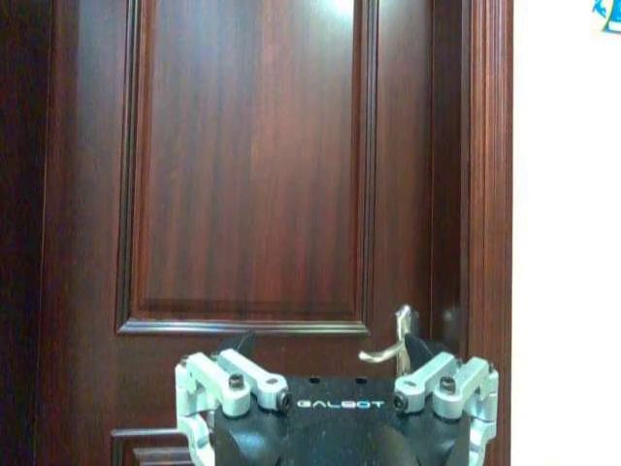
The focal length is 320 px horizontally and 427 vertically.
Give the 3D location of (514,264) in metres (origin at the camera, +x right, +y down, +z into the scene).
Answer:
(0.313, 0.033, 0.490)

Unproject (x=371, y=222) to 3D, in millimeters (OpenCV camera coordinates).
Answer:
(100, -19, 561)

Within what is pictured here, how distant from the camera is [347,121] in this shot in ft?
1.853

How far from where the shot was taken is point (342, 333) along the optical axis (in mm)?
543

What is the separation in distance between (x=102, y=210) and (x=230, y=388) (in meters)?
0.506

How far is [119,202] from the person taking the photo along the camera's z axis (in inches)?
20.34

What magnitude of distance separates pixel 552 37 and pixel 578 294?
0.316 m

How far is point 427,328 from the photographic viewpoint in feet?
1.835

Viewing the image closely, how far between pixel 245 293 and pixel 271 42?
1.096ft

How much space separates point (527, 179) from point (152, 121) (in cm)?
61.7

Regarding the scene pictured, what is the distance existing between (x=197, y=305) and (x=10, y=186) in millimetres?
284

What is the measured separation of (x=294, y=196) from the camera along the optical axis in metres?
0.550

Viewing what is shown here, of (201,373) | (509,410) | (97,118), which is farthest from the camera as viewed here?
(97,118)

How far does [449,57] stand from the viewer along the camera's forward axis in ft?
1.740

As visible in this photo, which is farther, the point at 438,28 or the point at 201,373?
the point at 438,28

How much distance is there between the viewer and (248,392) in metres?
0.122

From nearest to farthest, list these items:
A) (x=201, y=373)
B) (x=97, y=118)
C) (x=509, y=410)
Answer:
1. (x=201, y=373)
2. (x=509, y=410)
3. (x=97, y=118)

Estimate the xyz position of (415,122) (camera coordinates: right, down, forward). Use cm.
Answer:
(18.5, -15.7, 57.7)

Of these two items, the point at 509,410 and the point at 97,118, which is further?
the point at 97,118

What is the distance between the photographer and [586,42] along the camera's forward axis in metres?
0.519

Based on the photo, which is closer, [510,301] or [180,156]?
[510,301]

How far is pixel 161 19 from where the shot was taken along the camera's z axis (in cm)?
53.9

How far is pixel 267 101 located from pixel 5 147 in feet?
1.229
